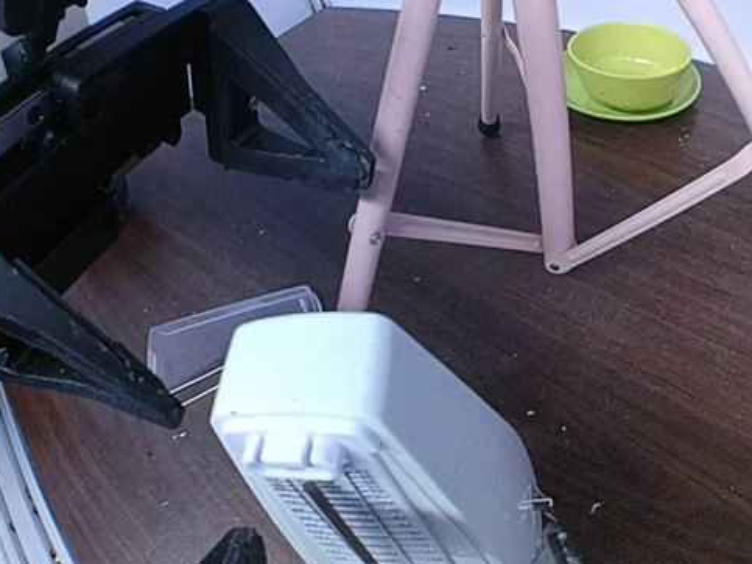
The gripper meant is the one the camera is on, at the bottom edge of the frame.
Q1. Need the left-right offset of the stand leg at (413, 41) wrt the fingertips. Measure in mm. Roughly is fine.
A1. 7 mm to the right

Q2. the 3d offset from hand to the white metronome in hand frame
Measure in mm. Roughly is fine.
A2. 1 mm to the left, 6 mm up and 16 mm forward

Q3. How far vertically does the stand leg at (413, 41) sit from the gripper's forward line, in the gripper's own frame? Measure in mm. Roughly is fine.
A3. 91 mm up

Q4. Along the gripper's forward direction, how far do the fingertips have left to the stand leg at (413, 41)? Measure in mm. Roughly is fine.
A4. 125 mm

